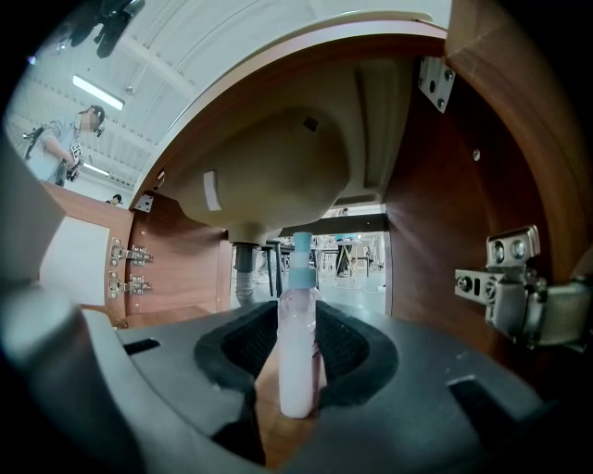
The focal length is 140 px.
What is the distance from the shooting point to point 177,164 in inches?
7.61

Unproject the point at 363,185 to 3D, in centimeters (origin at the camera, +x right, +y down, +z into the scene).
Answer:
(15.0, -10.8, 28.2)

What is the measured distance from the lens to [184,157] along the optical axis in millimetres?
182

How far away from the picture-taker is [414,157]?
0.409ft

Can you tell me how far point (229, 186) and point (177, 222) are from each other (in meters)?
0.325

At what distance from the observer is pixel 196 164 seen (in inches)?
7.43

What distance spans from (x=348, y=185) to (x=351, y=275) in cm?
269.2

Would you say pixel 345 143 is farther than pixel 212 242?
No

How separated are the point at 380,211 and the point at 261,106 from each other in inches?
14.46

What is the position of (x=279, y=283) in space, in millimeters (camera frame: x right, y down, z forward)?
(-130, 385, 1048)

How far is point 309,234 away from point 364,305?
1.015 m

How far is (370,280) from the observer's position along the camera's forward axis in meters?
2.082

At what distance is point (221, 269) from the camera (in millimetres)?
503

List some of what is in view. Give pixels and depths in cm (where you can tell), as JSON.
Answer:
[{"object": "drain pipe", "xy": [244, 273], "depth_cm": 24.7}, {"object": "bottle", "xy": [298, 360]}]

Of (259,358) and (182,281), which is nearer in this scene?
(259,358)

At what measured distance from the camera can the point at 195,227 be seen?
0.413m

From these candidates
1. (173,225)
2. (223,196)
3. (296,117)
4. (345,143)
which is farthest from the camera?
(173,225)

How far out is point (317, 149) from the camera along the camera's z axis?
14.9 cm
